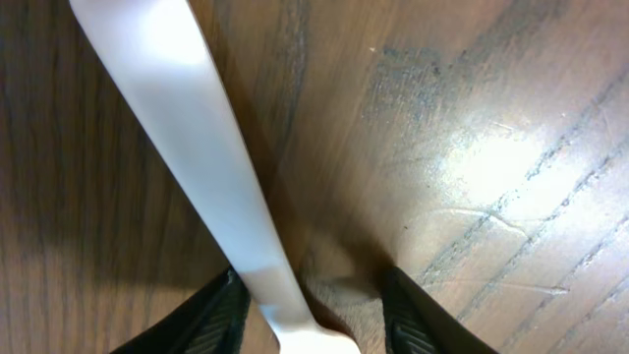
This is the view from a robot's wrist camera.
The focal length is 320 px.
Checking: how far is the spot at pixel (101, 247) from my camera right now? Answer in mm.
93 mm

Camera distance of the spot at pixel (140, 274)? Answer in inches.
3.8 in

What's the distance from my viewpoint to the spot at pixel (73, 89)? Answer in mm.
76 mm

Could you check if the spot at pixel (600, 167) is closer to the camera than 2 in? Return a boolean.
false

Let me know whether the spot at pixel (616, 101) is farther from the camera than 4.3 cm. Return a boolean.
true

